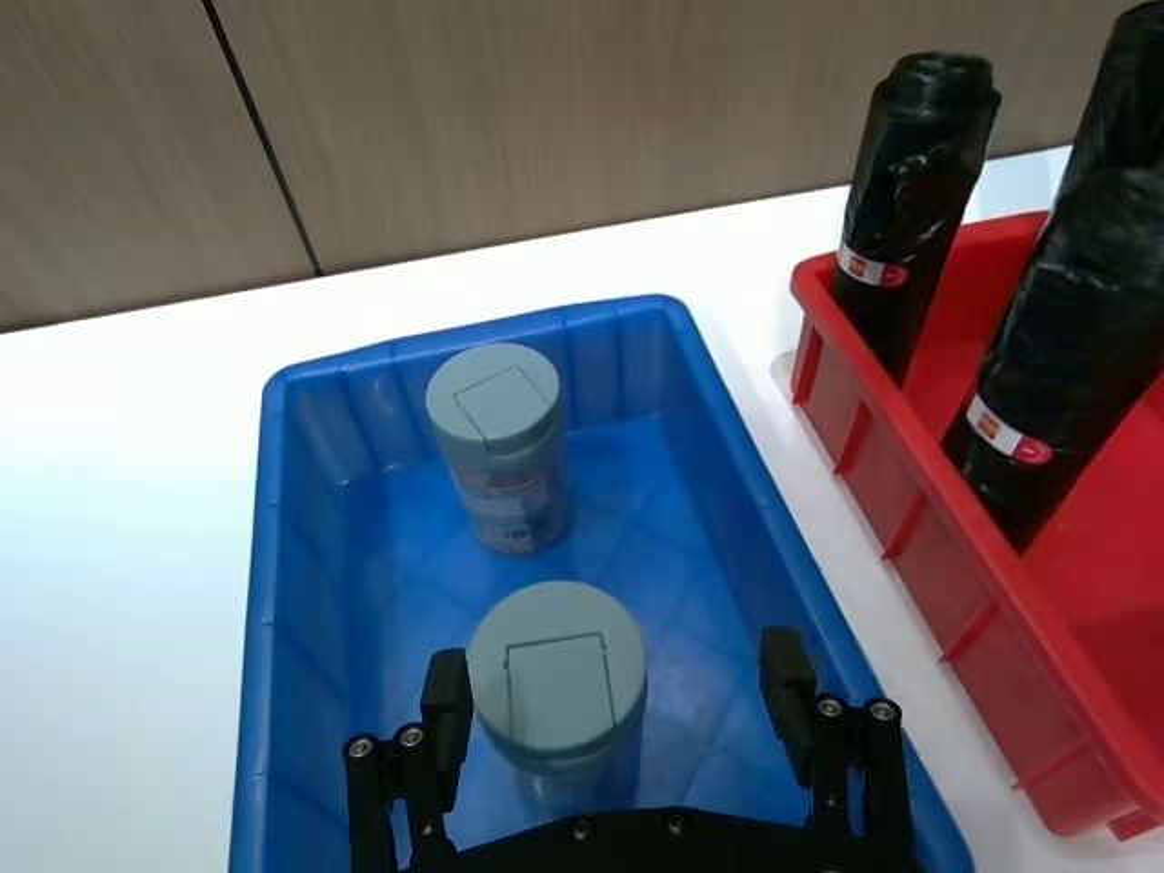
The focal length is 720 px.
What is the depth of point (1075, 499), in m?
0.31
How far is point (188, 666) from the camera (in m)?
0.28
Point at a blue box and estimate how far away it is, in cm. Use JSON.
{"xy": [373, 577], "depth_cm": 29.5}
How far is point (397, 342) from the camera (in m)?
0.29
